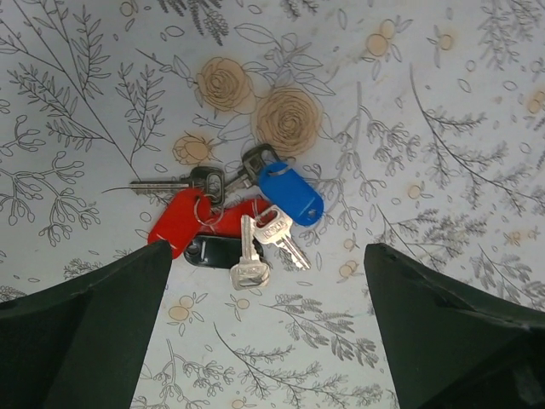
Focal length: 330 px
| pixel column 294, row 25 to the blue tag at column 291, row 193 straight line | 9.0 cm. |
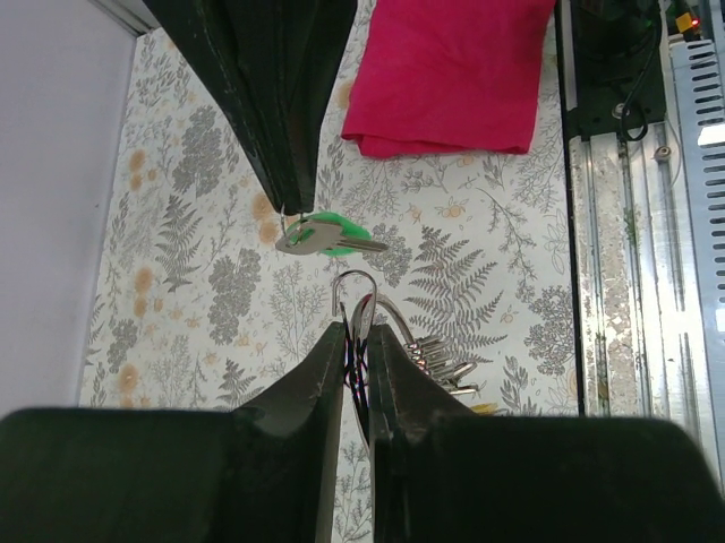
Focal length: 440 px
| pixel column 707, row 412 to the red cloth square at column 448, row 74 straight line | 39.6 cm. |
